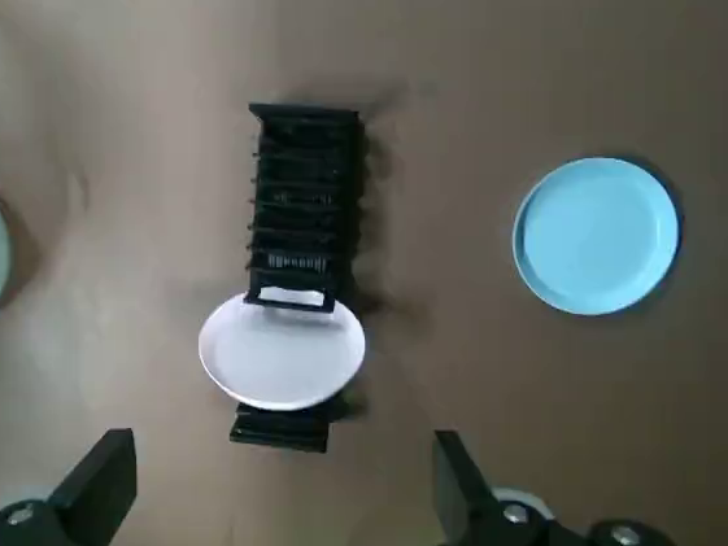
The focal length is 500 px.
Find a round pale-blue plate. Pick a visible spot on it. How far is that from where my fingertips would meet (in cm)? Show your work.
Where the fingertips would meet: pixel (286, 435), depth ≈ 15.6 cm
Round pale-blue plate: pixel (596, 227), depth ≈ 59.8 cm
Ahead = object depth - fingertip depth = 59.8 - 15.6 = 44.2 cm
Right of the fingertips ≈ 34.6 cm
Down from the fingertips ≈ -9.2 cm
Total distance = √(ahead² + right² + down²) = √(44.2² + 34.6² + (-9.2)²) = 56.9 cm
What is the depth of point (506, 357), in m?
0.639
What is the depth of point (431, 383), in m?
0.654
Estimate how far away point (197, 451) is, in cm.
70.4
